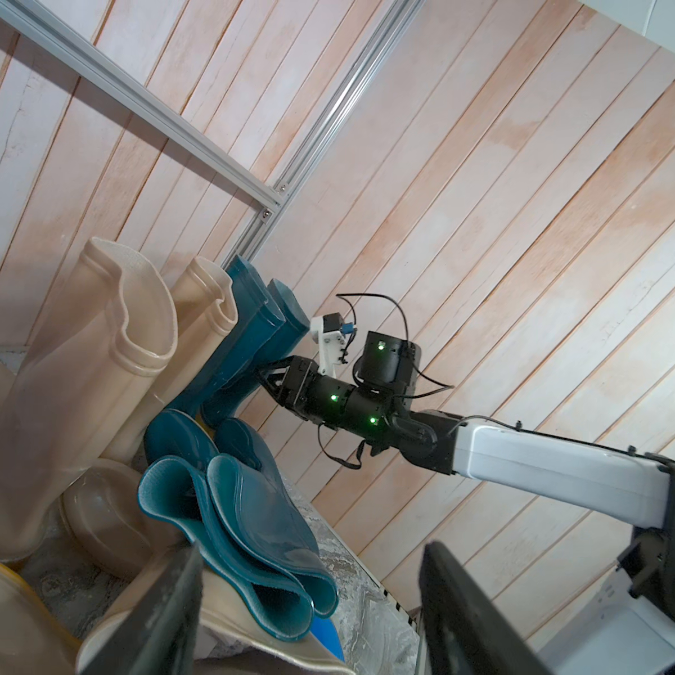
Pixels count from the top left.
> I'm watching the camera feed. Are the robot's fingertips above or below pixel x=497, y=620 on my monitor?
Above
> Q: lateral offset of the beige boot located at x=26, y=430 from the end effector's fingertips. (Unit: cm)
Left 22.7 centimeters
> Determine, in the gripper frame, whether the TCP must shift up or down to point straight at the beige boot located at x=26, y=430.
Down
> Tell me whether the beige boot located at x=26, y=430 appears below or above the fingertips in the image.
Above
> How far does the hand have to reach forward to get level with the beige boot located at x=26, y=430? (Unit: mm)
179 millimeters
